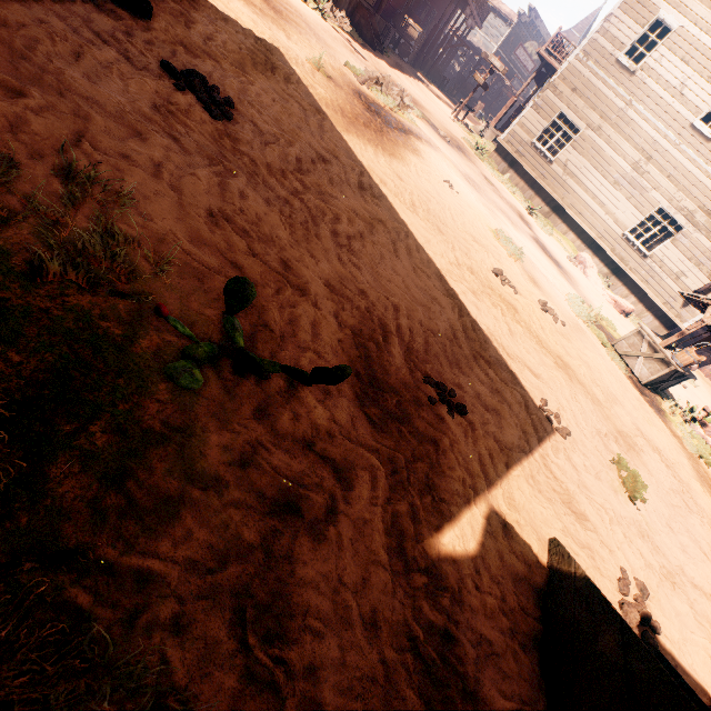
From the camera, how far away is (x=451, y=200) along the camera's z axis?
812cm

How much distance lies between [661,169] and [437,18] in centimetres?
2675

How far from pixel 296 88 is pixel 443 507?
7.09 m

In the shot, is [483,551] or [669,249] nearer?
[483,551]

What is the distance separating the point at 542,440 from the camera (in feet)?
13.0

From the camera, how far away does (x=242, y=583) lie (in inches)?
52.4

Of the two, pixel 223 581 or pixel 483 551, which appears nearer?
pixel 223 581

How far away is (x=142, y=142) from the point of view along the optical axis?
2.50m

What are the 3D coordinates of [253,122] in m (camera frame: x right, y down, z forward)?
(-1.27, -2.91, 4.45)

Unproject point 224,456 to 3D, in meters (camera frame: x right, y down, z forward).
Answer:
(-0.57, 0.44, 1.56)

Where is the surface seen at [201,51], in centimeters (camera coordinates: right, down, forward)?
(-208, -410, 480)

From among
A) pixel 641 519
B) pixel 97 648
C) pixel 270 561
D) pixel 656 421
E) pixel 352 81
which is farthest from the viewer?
pixel 352 81

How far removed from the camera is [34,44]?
242cm

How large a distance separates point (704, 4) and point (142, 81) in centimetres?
2024

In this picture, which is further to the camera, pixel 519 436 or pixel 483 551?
pixel 519 436

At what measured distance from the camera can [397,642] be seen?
5.04 ft

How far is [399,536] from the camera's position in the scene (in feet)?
6.31

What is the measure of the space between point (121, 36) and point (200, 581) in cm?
494

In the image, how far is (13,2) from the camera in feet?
8.43

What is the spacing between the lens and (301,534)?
1567mm

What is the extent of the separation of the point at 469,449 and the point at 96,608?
2.59 metres

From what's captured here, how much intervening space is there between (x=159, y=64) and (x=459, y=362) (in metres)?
4.54

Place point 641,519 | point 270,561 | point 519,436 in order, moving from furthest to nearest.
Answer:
point 641,519 → point 519,436 → point 270,561
